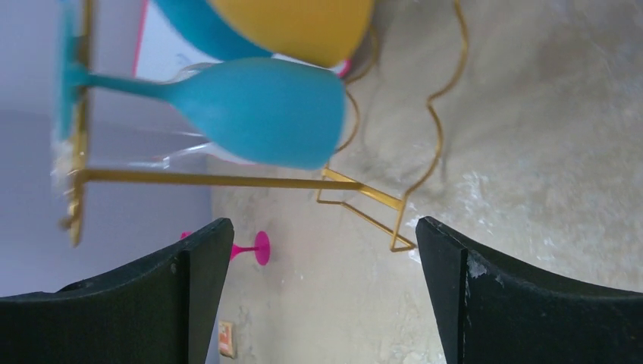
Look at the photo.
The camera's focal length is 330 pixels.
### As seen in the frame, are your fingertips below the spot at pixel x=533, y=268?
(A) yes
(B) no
B

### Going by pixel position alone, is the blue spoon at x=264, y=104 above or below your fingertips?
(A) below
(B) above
B

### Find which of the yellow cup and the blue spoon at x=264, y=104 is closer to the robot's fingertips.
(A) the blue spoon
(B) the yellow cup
A

